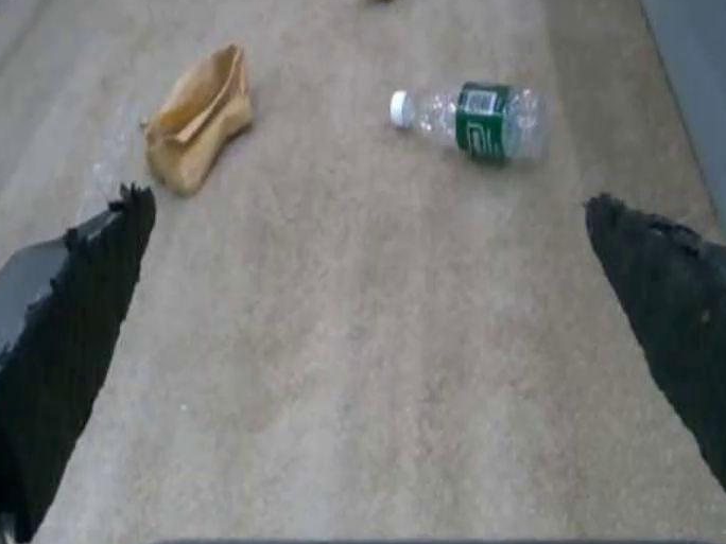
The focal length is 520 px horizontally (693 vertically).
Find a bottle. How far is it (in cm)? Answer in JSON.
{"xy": [495, 122], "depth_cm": 54.6}
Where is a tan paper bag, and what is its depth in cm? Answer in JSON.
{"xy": [208, 108], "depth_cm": 67.8}
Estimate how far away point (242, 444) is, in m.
0.47
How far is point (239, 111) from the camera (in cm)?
69.8
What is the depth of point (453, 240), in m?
0.55
